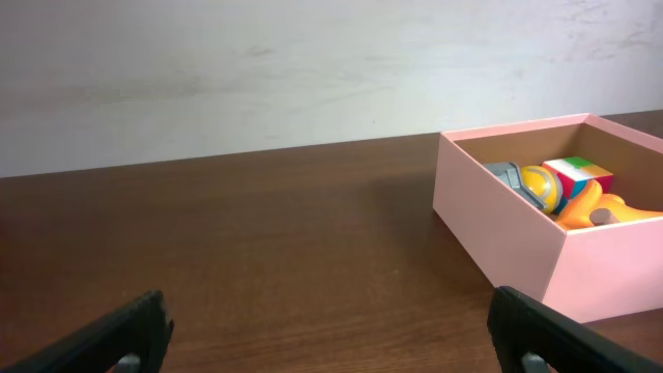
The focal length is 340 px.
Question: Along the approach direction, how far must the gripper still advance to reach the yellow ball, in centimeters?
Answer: 25.9

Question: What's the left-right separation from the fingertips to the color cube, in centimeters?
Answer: right 27.9

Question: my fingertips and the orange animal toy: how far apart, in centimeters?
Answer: 29.7

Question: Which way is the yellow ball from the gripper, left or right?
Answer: right

